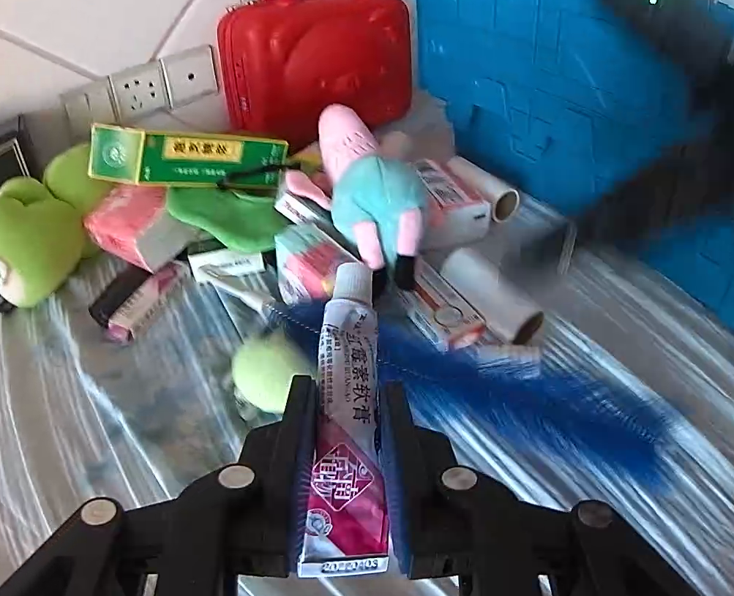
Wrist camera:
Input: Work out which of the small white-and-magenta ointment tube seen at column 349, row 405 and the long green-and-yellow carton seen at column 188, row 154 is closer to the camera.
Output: The small white-and-magenta ointment tube.
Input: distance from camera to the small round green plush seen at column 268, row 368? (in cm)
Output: 31.1 cm.
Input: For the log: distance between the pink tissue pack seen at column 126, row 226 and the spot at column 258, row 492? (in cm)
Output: 39.4 cm.
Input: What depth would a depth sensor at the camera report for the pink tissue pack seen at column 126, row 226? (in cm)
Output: 38.7 cm.
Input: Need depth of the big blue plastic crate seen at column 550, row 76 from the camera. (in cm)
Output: 39.0 cm.
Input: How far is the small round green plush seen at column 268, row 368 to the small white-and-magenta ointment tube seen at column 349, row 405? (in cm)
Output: 20.6 cm.
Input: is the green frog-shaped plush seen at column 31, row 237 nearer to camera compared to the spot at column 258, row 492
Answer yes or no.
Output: No.
